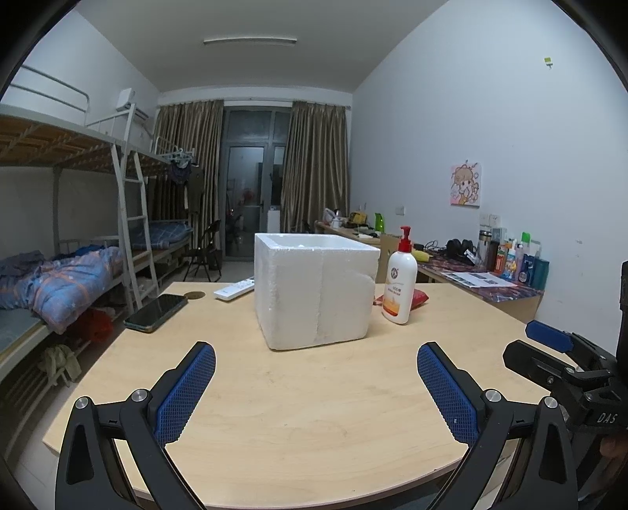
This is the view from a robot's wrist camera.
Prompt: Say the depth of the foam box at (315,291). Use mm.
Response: I'd estimate 346 mm.

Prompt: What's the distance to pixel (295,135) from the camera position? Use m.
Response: About 3.363 m.

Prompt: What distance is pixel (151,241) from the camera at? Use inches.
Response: It's about 98.5 in away.

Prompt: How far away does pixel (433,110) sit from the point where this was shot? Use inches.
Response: Looks like 59.9 in.

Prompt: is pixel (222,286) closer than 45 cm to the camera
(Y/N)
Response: N

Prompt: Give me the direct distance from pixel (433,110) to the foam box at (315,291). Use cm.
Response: ~207.7 cm

